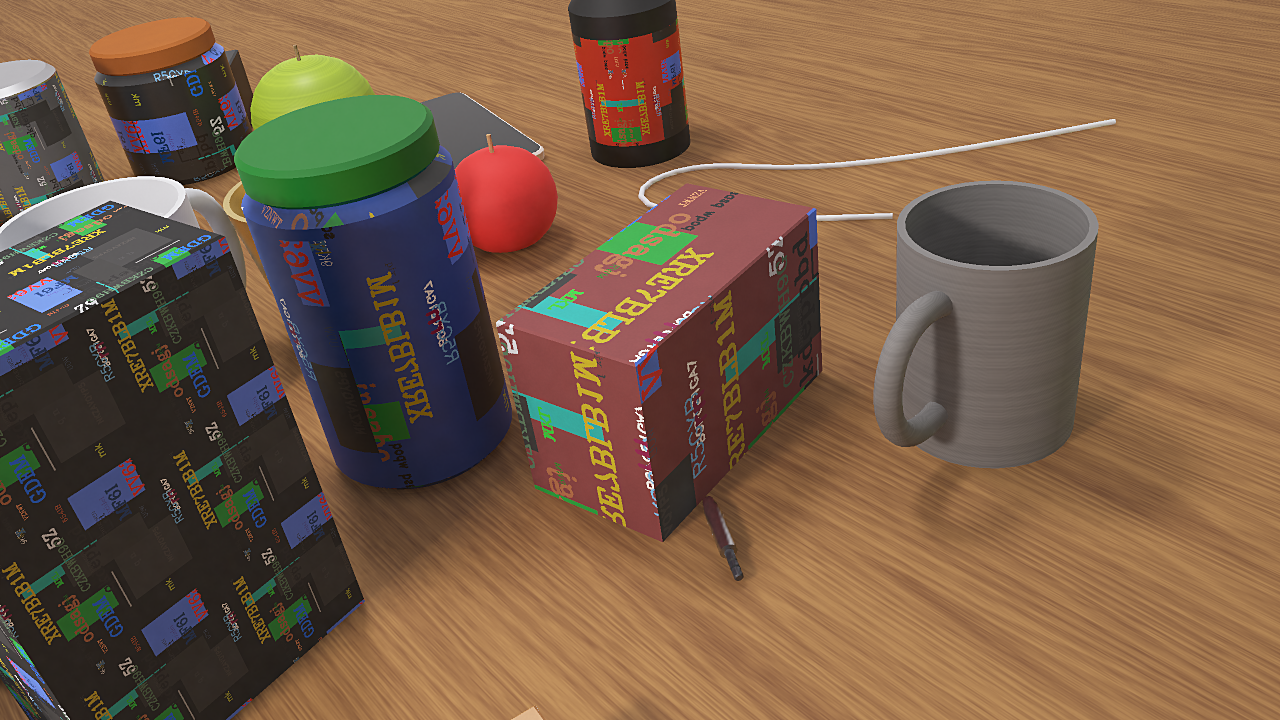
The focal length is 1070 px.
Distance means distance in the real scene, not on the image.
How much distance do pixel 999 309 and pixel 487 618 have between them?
0.21 metres

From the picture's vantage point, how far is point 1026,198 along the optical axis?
415mm

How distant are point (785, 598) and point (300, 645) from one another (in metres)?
0.17

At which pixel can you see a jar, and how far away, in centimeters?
[171, 99], 72.5 centimeters

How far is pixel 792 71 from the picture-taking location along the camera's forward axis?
798 mm

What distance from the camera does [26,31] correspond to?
1210 mm

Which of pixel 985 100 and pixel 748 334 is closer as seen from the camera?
pixel 748 334

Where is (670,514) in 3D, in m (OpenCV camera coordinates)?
(0.011, 0.058, 0.401)

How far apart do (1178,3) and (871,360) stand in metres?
0.53

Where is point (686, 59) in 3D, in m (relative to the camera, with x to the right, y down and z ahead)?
(0.037, -0.238, 0.850)

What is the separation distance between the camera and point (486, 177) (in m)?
0.58

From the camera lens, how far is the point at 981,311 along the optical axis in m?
0.38

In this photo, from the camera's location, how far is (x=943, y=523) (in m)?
0.39

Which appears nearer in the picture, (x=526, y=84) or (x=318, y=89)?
(x=318, y=89)

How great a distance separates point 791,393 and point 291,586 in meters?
0.21

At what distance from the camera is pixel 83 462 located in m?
0.29

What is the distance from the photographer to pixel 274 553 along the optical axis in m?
0.35
